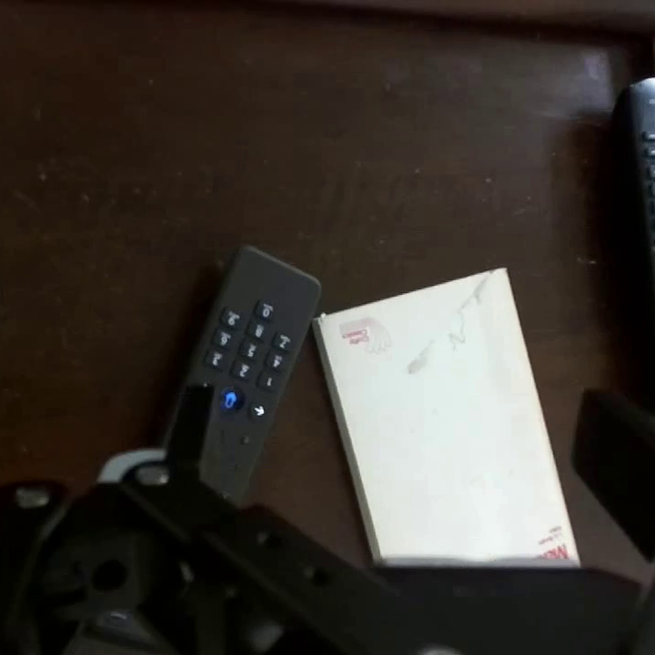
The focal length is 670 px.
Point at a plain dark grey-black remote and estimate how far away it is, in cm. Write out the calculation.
Pixel: (257, 321)
Edge pixels: (192, 355), (283, 389)
Size in the image = √((283 − 192)² + (389 − 355)²) = 97 px
True size ≈ 4.3 cm
Depth = focal length × true size ÷ size in the image = 670 × 4.3 ÷ 97 = 29.7 cm
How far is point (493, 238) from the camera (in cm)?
38.0
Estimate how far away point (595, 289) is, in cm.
40.6
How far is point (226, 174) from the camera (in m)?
0.32
